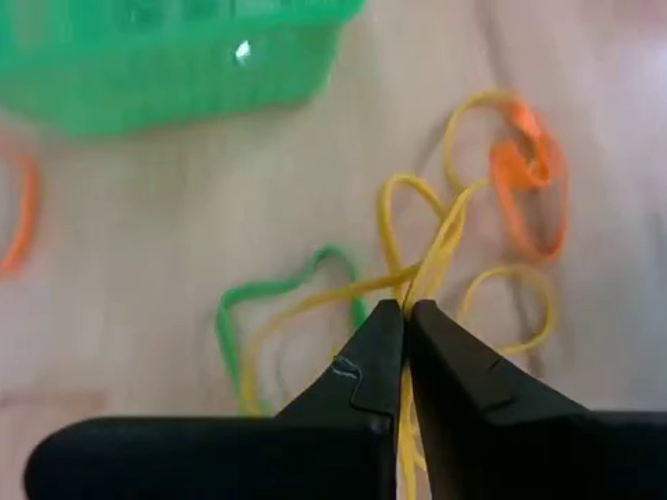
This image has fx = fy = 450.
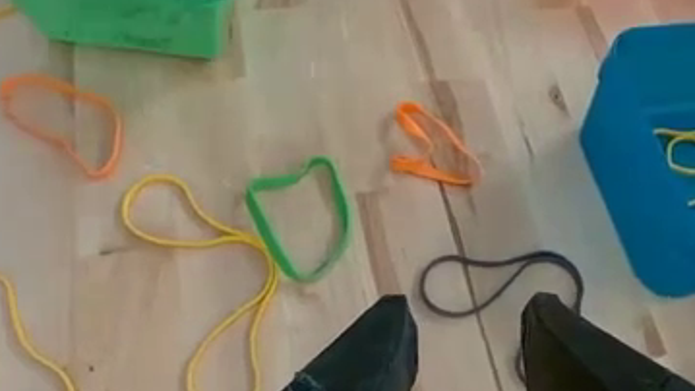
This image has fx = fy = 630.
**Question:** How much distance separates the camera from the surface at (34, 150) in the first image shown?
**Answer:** 0.161m

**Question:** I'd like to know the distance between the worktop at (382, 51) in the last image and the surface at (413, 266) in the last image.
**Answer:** 0.133m

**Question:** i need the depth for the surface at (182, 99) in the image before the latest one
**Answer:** 0.144m

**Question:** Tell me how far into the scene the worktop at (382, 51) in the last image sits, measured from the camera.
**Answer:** 0.366m

